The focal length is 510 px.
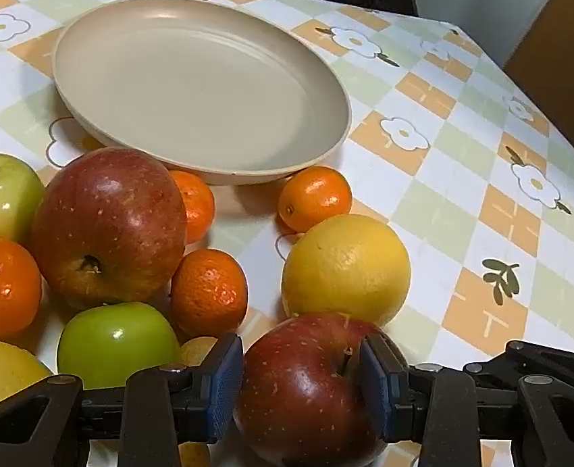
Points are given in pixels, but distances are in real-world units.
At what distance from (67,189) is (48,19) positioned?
0.247m

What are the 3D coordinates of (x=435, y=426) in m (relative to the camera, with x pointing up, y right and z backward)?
(-0.033, 0.025, -0.080)

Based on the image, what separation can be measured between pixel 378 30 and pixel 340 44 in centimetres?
9.0

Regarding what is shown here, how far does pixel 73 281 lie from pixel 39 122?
135mm

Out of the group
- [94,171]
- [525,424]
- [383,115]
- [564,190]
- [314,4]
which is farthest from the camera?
[314,4]

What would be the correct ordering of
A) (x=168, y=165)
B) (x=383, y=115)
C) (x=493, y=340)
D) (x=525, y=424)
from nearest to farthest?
(x=525, y=424)
(x=168, y=165)
(x=493, y=340)
(x=383, y=115)

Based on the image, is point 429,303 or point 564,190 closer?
point 429,303

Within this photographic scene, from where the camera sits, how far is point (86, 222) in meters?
0.171

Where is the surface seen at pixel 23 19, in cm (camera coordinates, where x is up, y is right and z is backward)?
(16.3, -20.4, -32.7)

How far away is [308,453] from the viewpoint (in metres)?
0.149

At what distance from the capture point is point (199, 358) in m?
0.188

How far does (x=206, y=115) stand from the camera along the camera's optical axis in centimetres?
31.5

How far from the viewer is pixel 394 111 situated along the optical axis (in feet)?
1.342

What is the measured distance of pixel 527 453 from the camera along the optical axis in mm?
76

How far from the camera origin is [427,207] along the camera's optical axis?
0.339 metres

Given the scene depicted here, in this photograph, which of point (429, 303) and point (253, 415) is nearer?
point (253, 415)

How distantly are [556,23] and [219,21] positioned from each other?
698 mm

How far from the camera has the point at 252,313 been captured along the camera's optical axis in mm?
238

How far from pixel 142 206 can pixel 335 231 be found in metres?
0.085

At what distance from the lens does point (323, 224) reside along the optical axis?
226 mm

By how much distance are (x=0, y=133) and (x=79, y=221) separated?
13.1 cm

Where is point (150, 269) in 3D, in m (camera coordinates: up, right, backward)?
(-0.013, -0.051, -0.184)

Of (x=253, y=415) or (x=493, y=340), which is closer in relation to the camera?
(x=253, y=415)
